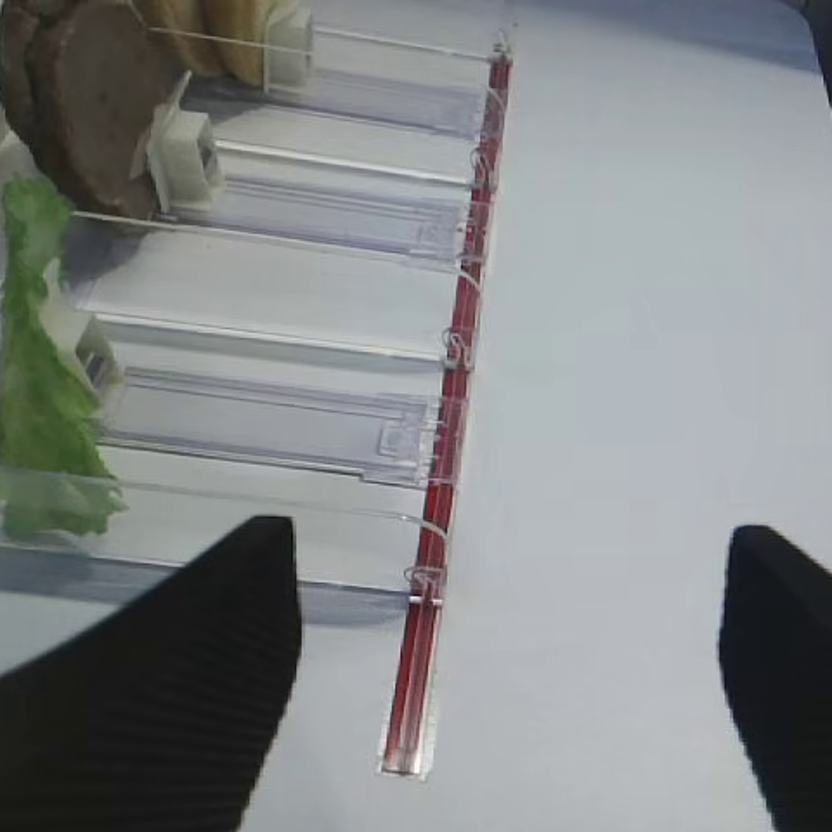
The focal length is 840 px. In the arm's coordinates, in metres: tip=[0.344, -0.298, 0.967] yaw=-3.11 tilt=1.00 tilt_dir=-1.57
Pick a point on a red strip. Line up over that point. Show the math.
Red strip: pixel (458, 345)
Where the gripper would land: (488, 795)
Offset right in the image ≈ -0.017 m
Offset up in the image ≈ 0.177 m
Image right, in the arm's axes = (cos(yaw), sin(yaw)) = (cos(-3.11), sin(-3.11)) = (-1.000, -0.032)
Image up, in the arm's axes = (-sin(yaw), cos(yaw)) = (0.032, -1.000)
Move = offset right * image right + offset up * image up = -0.017 * (-1.000, -0.032) + 0.177 * (0.032, -1.000) = (0.023, -0.176) m
New position = tip + move = (0.344, -0.298) + (0.023, -0.176) = (0.367, -0.474) m
Length of the move = sqrt(0.023^2 + (-0.176)^2) = 0.177 m
Lined up before moving (within 0.02 m)? 0.177 >= 0.02, so no
